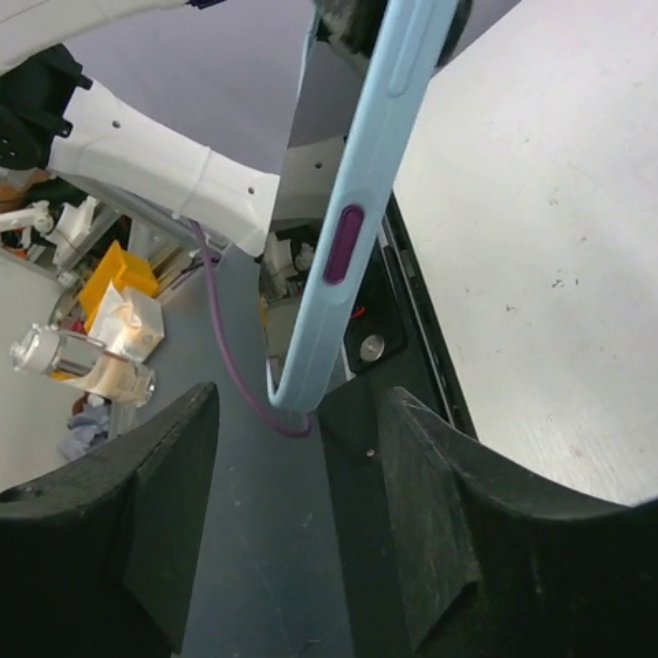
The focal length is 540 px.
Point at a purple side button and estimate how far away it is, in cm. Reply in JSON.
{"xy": [354, 213], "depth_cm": 11.4}
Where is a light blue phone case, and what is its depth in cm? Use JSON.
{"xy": [414, 28], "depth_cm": 9.5}
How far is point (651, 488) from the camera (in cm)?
33.7
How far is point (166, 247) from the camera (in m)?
1.05
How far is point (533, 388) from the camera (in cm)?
41.9
